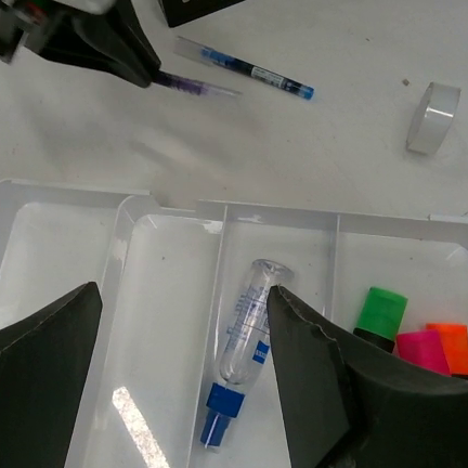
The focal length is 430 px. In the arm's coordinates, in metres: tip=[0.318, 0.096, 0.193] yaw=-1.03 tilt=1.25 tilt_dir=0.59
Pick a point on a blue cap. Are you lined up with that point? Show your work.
Blue cap: at (225, 402)
Where the gripper would land if lowered vertically: (218, 350)
Offset right in the picture ≈ 0.005 m
Offset up in the picture ≈ -0.034 m
Picture right, in the arm's axes = (cos(yaw), sin(yaw)) = (cos(-1.03), sin(-1.03)) = (0.515, -0.857)
Picture up, in the arm's axes = (-sin(yaw), cos(yaw)) = (0.857, 0.515)
Move = offset right × picture right + offset up × picture up = 0.005 × (0.515, -0.857) + (-0.034) × (0.857, 0.515) = (-0.027, -0.022) m
New position = tip + move = (0.318, 0.096) + (-0.027, -0.022) = (0.291, 0.074) m
Distance to move = √((-0.027)² + (-0.022)²) = 0.035 m
Lined up (within 0.02 m)? 0.035 ≥ 0.02, so no
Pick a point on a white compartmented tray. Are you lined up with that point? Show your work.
White compartmented tray: at (168, 269)
Where the gripper would land if lowered vertically: (218, 350)
Offset right in the picture ≈ -0.040 m
Offset up in the picture ≈ 0.065 m
Picture right, in the arm's axes = (cos(yaw), sin(yaw)) = (cos(-1.03), sin(-1.03)) = (0.515, -0.857)
Picture up, in the arm's axes = (-sin(yaw), cos(yaw)) = (0.857, 0.515)
Move = offset right × picture right + offset up × picture up = -0.040 × (0.515, -0.857) + 0.065 × (0.857, 0.515) = (0.035, 0.068) m
New position = tip + move = (0.318, 0.096) + (0.035, 0.068) = (0.353, 0.164) m
Distance to move = √(0.035² + 0.068²) = 0.076 m
Lined up (within 0.02 m)? 0.076 ≥ 0.02, so no
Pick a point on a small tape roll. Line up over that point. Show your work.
Small tape roll: at (432, 118)
Where the gripper would land if lowered vertically: (218, 350)
Offset right in the picture ≈ 0.158 m
Offset up in the picture ≈ 0.158 m
Picture right, in the arm's axes = (cos(yaw), sin(yaw)) = (cos(-1.03), sin(-1.03)) = (0.515, -0.857)
Picture up, in the arm's axes = (-sin(yaw), cos(yaw)) = (0.857, 0.515)
Move = offset right × picture right + offset up × picture up = 0.158 × (0.515, -0.857) + 0.158 × (0.857, 0.515) = (0.217, -0.054) m
New position = tip + move = (0.318, 0.096) + (0.217, -0.054) = (0.535, 0.042) m
Distance to move = √(0.217² + (-0.054)²) = 0.224 m
Already lined up (within 0.02 m)? 0.224 ≥ 0.02, so no
